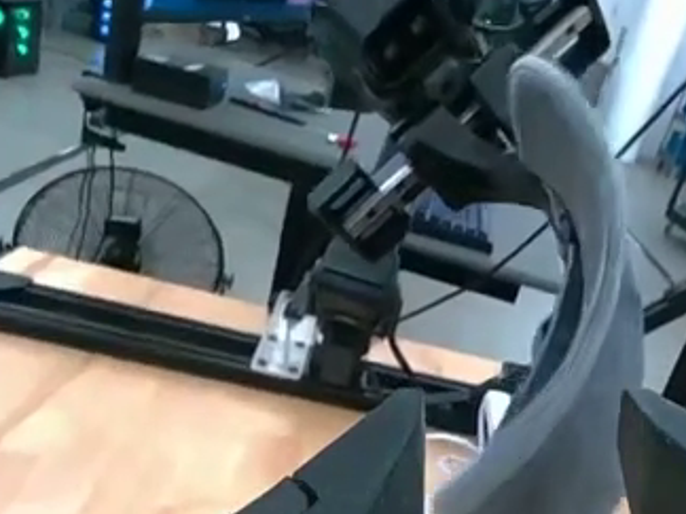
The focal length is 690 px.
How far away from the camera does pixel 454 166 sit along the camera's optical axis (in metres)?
0.334

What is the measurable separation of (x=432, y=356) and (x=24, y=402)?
43.8 centimetres

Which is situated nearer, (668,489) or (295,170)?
(668,489)

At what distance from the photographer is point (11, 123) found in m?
4.083

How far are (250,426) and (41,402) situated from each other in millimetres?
172

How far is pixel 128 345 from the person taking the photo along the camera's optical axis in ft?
2.301

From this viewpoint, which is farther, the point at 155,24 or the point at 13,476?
the point at 155,24

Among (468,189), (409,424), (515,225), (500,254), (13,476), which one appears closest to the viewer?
(409,424)

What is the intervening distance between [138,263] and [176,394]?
4.849ft

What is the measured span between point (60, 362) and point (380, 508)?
66.0 centimetres

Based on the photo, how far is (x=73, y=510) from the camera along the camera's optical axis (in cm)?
51.0

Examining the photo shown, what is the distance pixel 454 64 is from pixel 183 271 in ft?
6.112

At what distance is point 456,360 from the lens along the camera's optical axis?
839mm

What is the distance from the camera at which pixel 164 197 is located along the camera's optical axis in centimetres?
206.3

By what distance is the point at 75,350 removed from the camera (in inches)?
27.45

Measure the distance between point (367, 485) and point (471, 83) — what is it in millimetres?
304

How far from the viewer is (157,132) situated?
110.4 cm

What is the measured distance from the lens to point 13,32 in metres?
4.944

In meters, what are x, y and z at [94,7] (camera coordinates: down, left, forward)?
(-1.944, 1.901, 5.832)

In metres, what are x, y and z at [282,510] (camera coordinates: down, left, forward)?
(0.025, 0.006, 0.068)

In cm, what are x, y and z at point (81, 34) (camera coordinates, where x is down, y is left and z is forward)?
(-174.5, 201.9, 589.5)

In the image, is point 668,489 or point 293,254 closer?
point 668,489

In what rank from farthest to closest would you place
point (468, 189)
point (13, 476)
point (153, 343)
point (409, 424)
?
point (153, 343), point (13, 476), point (468, 189), point (409, 424)
